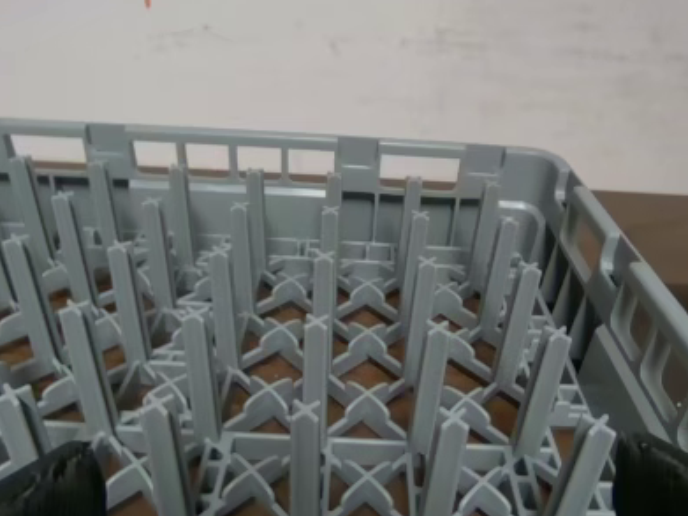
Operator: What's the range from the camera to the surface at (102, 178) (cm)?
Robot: Maybe 42.1 cm.
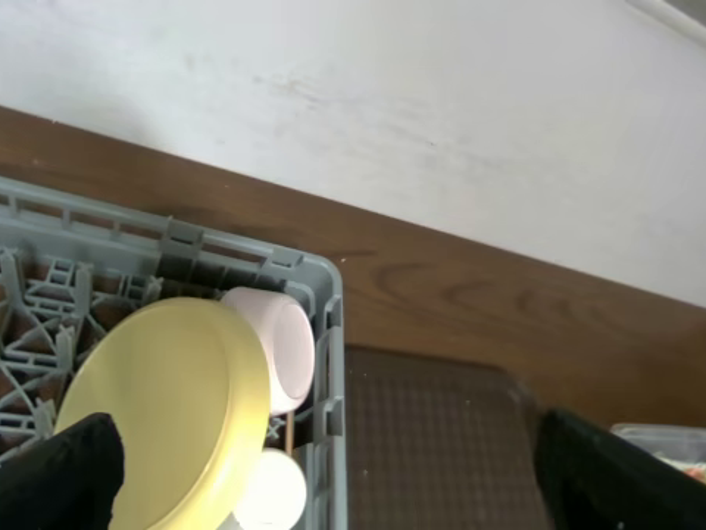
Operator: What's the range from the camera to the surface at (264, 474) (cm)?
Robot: Maybe 33.0 cm.
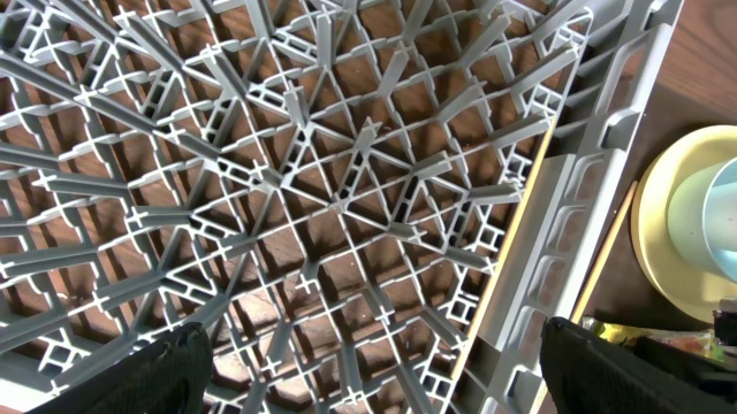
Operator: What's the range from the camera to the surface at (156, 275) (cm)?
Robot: Maybe 28.0 cm.
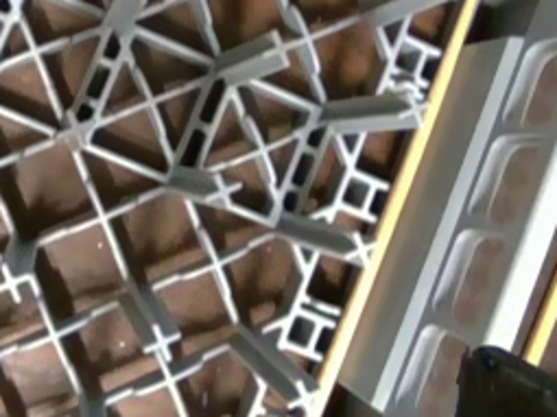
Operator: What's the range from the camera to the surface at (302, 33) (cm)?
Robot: Maybe 32.0 cm.
